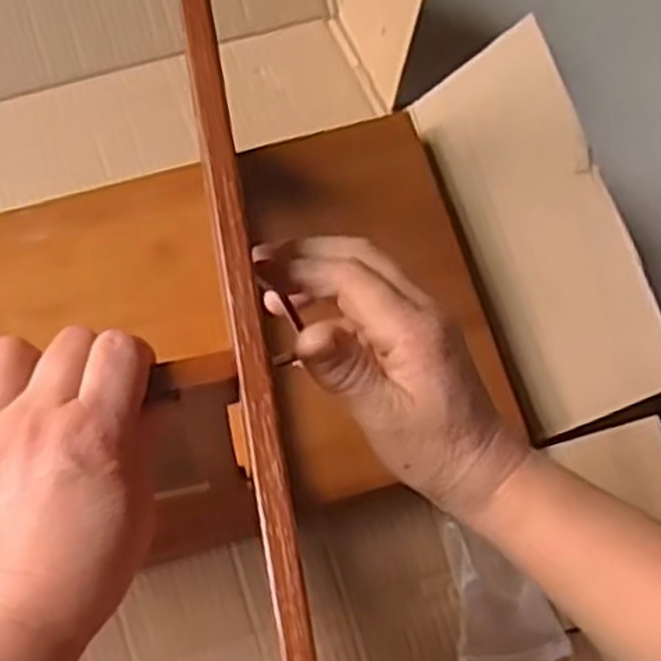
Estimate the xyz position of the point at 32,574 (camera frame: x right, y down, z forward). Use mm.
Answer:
(-104, 84, 291)

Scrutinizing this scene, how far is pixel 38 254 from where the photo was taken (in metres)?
0.66

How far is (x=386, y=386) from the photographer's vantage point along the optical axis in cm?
37.1

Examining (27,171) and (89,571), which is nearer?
(89,571)

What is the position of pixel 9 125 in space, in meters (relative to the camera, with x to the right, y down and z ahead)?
(-0.282, -0.175, 0.783)

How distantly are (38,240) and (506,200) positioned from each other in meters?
0.35

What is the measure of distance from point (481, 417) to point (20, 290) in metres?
0.41

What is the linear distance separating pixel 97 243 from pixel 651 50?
25.81 inches

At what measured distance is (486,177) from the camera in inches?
28.11

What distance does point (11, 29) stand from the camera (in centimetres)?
80.7

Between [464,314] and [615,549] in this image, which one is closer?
[615,549]

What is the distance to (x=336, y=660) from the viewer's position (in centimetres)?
62.8

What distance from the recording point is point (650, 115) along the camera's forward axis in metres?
1.02

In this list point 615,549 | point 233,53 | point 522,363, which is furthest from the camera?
point 233,53

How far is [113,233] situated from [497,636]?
407 millimetres

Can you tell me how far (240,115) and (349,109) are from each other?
9.2 centimetres

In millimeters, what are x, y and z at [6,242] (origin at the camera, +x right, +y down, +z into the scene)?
(-244, -65, 661)

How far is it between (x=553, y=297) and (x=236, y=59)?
1.189ft

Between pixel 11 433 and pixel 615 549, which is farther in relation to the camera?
pixel 615 549

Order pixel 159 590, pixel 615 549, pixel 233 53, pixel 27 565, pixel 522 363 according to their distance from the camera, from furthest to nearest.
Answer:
pixel 233 53, pixel 522 363, pixel 159 590, pixel 615 549, pixel 27 565

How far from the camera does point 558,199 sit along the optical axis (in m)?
0.68

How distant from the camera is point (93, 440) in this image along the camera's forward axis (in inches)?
12.33

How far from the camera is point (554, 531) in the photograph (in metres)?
0.37
